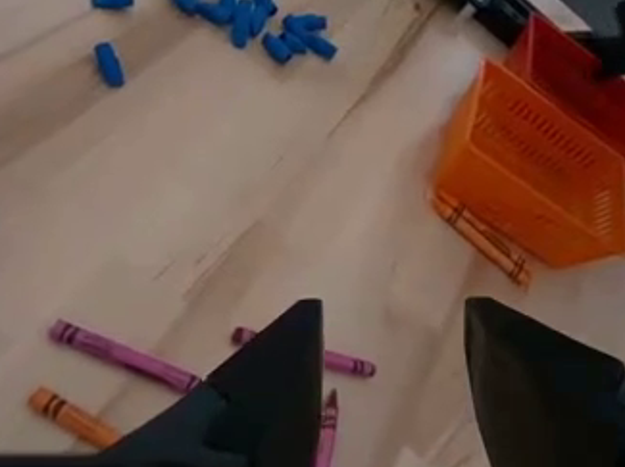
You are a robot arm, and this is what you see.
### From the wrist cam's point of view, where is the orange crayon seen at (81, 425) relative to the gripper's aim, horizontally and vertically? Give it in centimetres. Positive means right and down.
(-12.1, 11.4)

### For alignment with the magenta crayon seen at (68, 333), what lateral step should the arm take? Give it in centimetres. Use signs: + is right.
-13.4

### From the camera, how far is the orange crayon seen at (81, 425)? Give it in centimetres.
26.1

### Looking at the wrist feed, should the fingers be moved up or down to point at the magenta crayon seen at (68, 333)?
down

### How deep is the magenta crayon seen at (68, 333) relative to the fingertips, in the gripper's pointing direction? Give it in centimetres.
14.6

